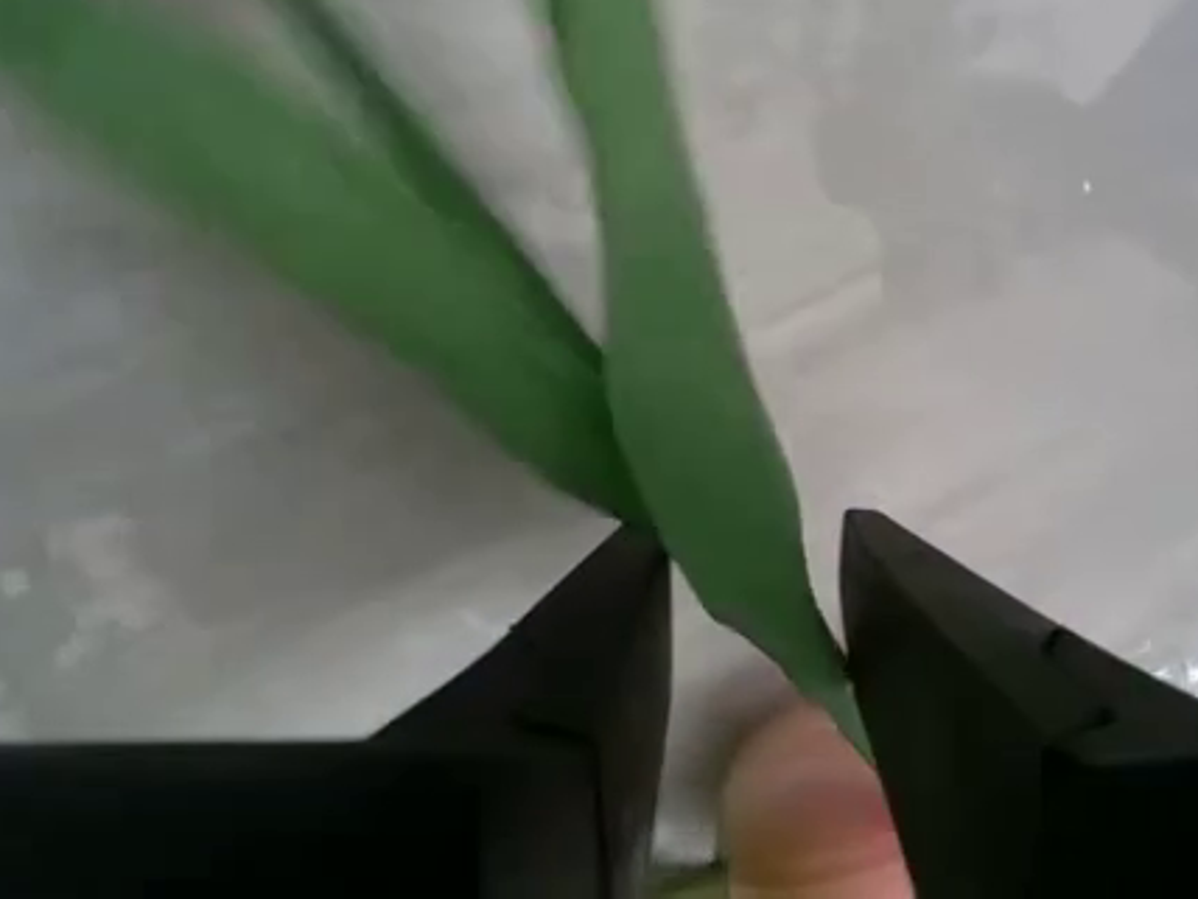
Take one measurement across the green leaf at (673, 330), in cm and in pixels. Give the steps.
Actual size ≈ 1.8 cm
Opposite edges: (602, 350), (731, 314)
Apparent size = √((731 - 602)² + (350 - 314)²) = 134 px
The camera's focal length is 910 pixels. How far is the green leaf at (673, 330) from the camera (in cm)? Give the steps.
Distance = focal length × actual size / apparent size = 910 × 1.8 / 134 = 12.2 cm
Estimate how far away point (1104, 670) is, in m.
0.067
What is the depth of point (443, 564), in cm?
11.3
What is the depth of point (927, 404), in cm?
14.1
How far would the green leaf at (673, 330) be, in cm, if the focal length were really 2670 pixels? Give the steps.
Distance = focal length × actual size / apparent size = 2670 × 1.8 / 134 = 35.9 cm
